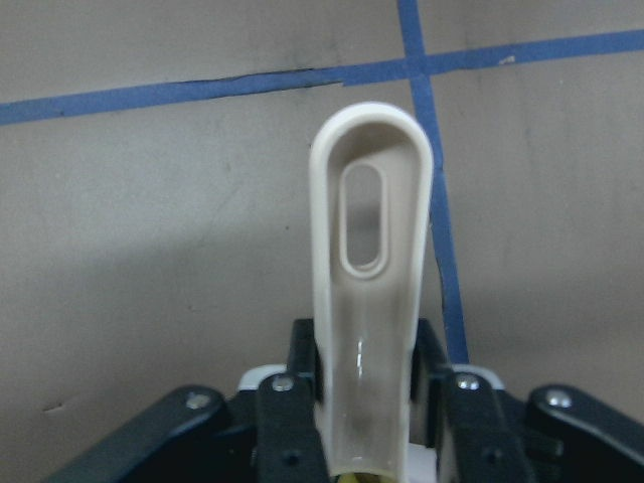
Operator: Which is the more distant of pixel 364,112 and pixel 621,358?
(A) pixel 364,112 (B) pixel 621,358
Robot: (B)
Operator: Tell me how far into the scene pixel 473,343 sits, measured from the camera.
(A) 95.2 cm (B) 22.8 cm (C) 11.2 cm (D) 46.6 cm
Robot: (B)
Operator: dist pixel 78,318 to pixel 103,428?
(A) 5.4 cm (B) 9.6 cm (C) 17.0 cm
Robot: (A)
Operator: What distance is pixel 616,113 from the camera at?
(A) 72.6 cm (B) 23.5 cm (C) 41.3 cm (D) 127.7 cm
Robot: (B)
